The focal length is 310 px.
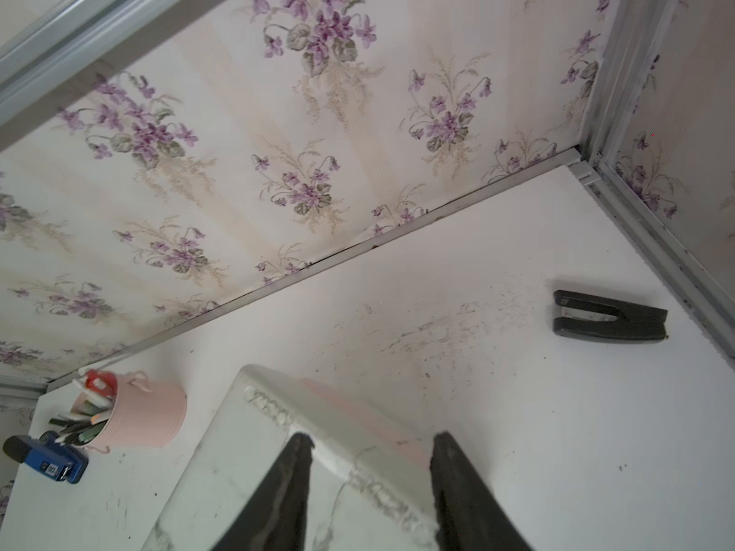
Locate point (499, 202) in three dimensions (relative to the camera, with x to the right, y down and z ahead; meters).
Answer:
(0.205, -0.106, 0.482)

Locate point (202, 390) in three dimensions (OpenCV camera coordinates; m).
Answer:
(-0.278, 0.181, 0.519)

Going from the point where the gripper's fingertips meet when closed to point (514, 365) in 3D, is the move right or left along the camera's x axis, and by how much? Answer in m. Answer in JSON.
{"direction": "right", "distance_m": 0.180}

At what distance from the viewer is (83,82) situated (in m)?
0.30

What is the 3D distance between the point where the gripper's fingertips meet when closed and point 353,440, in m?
0.10

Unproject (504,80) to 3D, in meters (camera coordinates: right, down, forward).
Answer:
(0.176, -0.235, 0.398)

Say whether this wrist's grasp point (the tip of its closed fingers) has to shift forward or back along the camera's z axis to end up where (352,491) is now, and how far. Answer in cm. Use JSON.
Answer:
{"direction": "forward", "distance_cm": 7.4}

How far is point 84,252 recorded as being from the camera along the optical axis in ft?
1.48

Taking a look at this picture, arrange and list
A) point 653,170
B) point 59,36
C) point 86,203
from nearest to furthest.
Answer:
point 59,36, point 86,203, point 653,170

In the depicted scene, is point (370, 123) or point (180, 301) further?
point (180, 301)

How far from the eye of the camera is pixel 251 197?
0.45 metres

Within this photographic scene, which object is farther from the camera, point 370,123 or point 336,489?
point 370,123

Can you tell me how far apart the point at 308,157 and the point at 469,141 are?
0.774ft

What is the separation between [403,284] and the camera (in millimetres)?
478

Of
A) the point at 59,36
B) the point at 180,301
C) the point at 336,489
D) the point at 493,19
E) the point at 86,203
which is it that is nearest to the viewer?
the point at 336,489

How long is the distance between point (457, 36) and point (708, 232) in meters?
0.38

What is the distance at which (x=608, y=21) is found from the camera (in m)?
0.37

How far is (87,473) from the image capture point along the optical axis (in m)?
0.53

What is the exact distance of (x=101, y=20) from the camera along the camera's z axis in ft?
0.81

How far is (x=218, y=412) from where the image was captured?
0.22 metres

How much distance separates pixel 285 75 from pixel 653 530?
555 millimetres

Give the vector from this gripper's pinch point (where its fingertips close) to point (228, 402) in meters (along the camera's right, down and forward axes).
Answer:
(-0.100, 0.035, 0.127)

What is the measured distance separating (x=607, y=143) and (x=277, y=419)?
1.868ft

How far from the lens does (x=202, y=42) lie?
0.30 meters

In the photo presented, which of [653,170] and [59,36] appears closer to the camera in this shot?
[59,36]

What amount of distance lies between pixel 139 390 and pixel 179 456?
0.12 metres

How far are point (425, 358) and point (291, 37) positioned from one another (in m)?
0.38
